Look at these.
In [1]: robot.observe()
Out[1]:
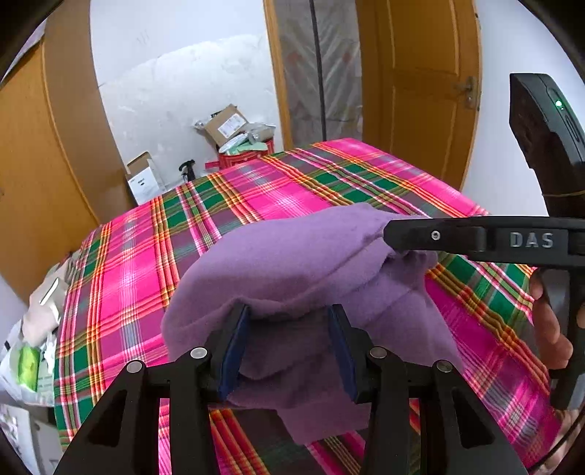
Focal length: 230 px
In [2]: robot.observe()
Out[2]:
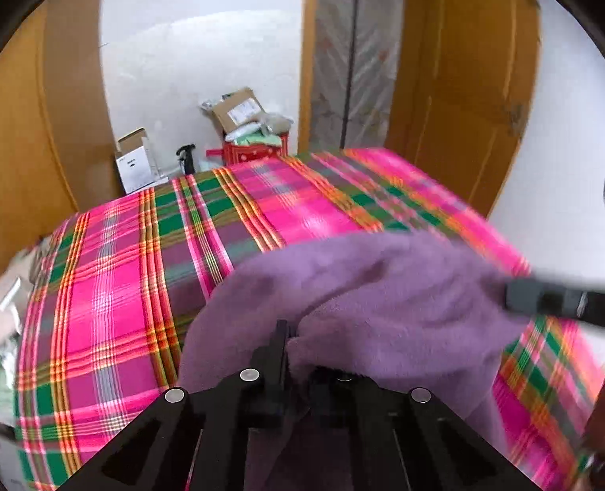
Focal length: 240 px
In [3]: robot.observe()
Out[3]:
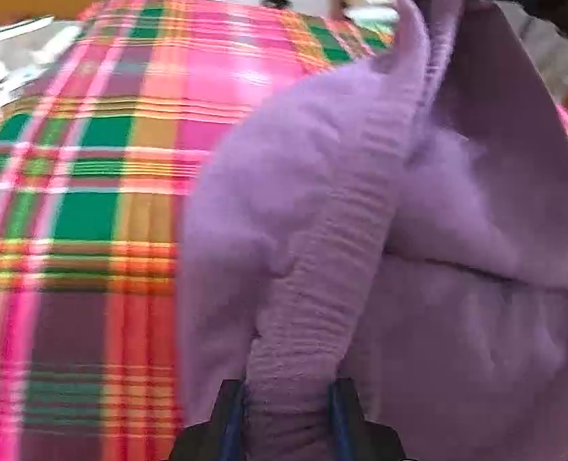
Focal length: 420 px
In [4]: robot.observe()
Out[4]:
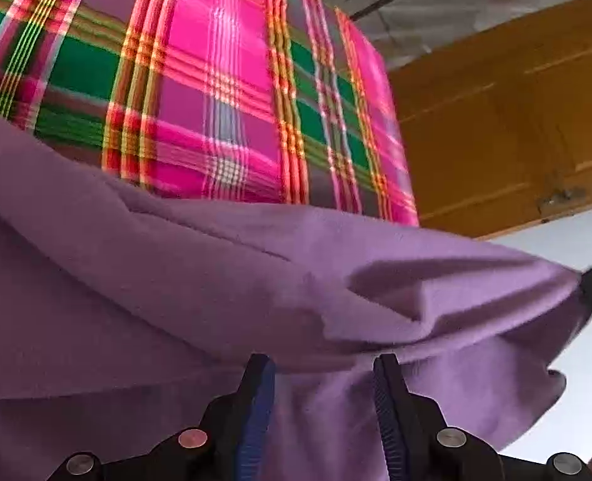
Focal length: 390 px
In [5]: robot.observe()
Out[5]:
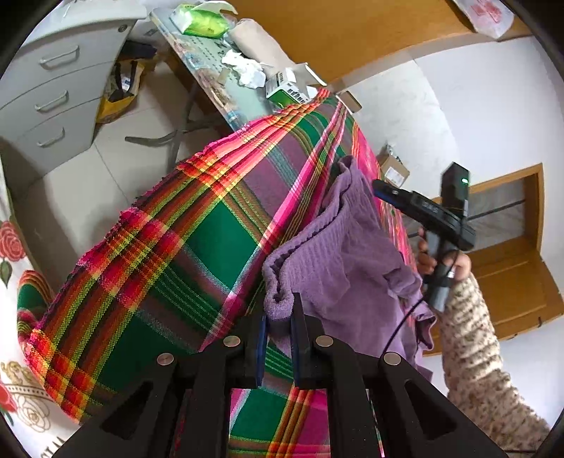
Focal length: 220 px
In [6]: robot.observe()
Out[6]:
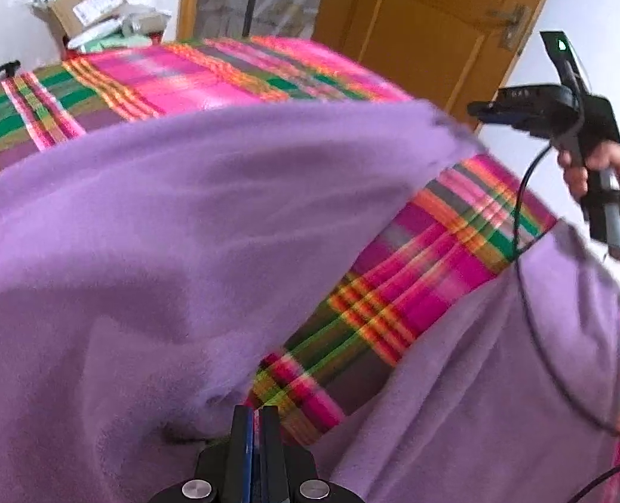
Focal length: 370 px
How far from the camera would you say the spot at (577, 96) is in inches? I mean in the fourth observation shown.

about 43.3 inches

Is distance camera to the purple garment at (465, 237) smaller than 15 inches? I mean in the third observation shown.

yes

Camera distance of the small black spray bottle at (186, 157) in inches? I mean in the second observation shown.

about 41.7 inches

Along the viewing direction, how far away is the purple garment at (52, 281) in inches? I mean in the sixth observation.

about 5.4 inches

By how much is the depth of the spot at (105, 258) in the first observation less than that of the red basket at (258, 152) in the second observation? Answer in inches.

25.2 inches

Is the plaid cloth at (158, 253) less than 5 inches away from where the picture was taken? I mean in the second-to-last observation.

yes

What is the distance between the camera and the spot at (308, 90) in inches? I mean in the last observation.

about 14.9 inches

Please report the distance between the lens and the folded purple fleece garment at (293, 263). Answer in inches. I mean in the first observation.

about 5.7 inches

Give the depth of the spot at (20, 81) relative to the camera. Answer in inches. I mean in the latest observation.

about 11.5 inches

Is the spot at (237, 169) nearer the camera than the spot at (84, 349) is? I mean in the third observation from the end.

no

